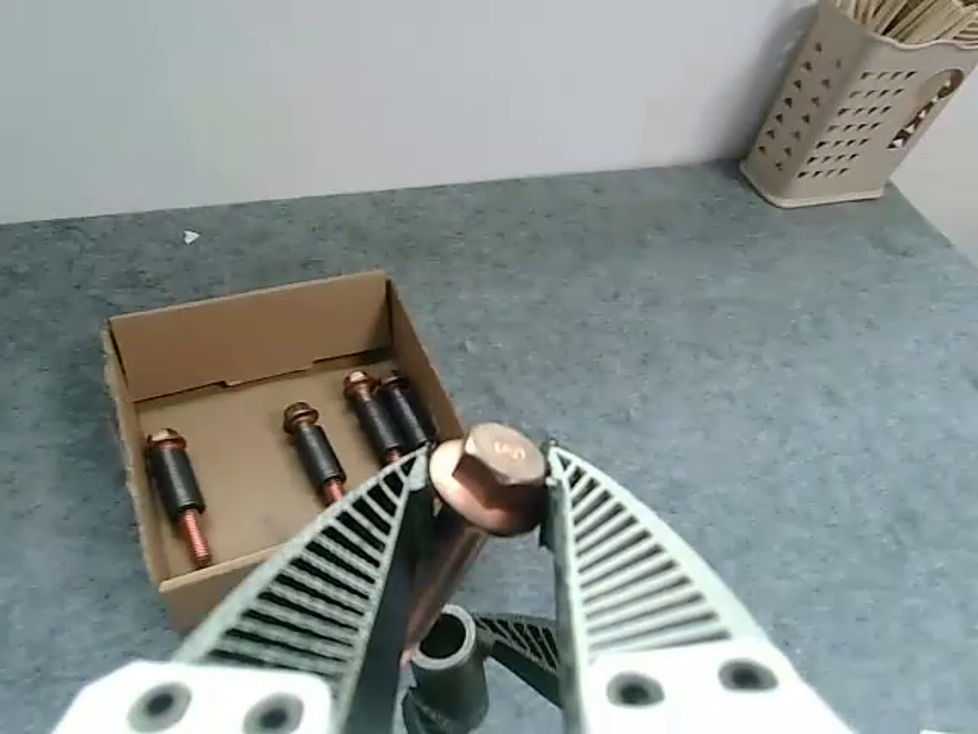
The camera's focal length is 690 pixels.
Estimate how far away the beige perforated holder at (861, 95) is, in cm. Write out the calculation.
Physical size ≈ 15.2 cm
Opposite edges: (814, 204), (894, 41)
Apparent size = √((894 - 814)² + (204 - 41)²) = 182 px
Distance from the camera = focal length × physical size / apparent size = 690 × 15.2 / 182 = 57.6 cm
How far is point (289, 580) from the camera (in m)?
0.094
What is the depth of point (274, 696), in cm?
7.1
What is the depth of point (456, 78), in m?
0.485
